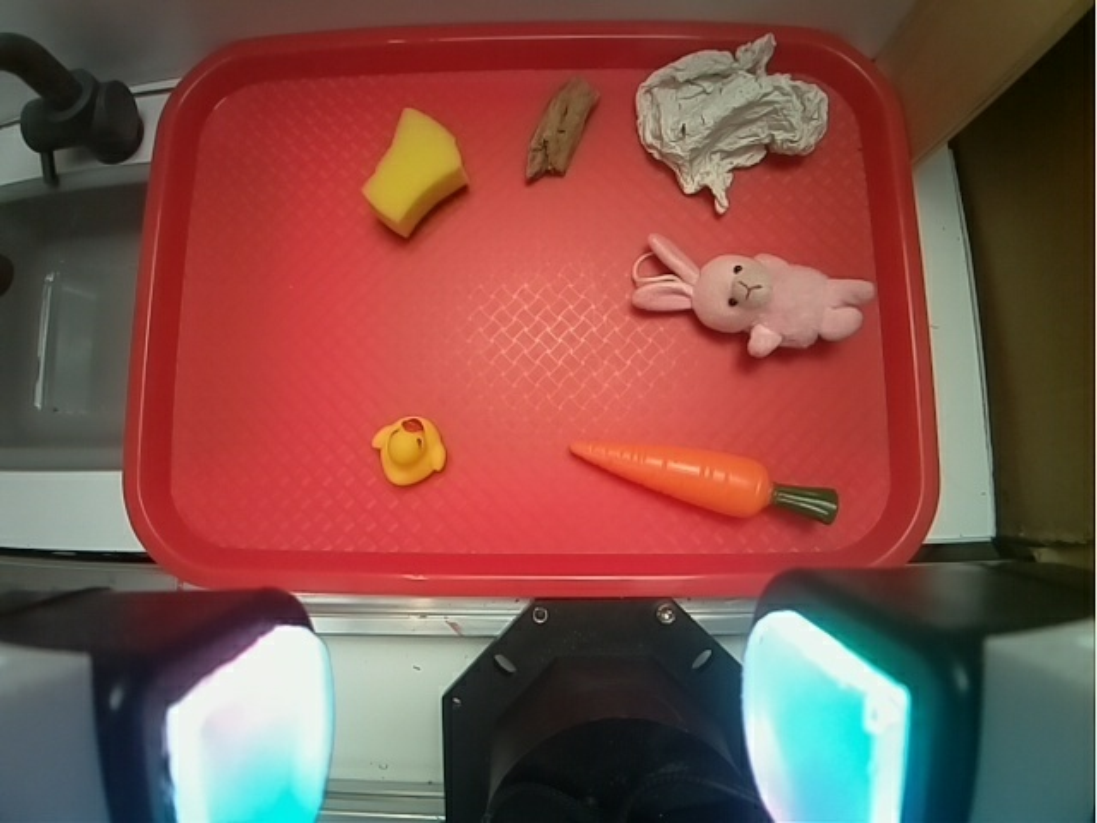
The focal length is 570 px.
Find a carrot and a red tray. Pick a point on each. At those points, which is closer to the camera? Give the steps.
Carrot: at (695, 479), depth: about 27.0 cm
Red tray: at (293, 431), depth: about 30.2 cm
Depths: 27.0 < 30.2
Closer to the camera: carrot
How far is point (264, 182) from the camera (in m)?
0.315
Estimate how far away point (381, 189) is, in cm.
29.4
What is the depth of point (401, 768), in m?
0.286
